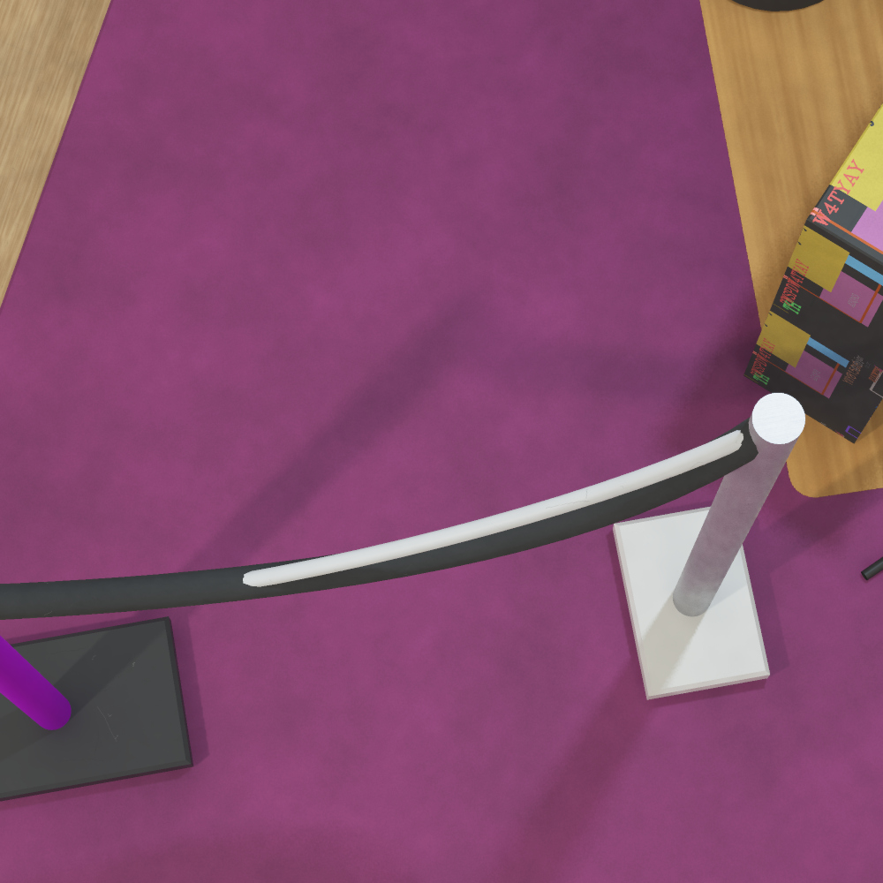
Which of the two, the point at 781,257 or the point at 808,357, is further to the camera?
the point at 781,257

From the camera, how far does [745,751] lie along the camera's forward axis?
1153 millimetres

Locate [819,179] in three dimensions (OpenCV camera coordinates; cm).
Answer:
(18.5, -12.8, 122.1)

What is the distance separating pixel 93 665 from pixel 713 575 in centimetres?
29.4

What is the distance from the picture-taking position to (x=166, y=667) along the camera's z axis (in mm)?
1150

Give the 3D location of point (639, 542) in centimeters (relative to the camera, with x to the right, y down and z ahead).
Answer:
(9.2, 4.7, 116.2)

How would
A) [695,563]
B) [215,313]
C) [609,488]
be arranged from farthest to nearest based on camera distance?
[215,313] → [695,563] → [609,488]

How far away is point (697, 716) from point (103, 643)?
277mm

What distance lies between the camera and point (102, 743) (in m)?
1.141

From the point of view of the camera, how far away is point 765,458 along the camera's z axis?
86.0cm

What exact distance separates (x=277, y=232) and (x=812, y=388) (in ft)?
0.889

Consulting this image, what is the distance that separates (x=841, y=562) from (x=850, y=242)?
0.797 feet

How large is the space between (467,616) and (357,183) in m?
0.222

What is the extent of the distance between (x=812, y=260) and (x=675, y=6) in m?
0.275

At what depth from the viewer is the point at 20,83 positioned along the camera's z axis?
2119mm

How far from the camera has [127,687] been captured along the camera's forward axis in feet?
3.765

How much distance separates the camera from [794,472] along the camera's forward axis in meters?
1.185

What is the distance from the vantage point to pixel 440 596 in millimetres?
1172

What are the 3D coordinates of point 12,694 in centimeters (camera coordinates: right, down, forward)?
(-17.8, 10.5, 103.7)

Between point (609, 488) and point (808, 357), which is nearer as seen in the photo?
point (609, 488)

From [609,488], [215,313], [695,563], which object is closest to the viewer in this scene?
[609,488]

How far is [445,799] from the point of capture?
1.149 m
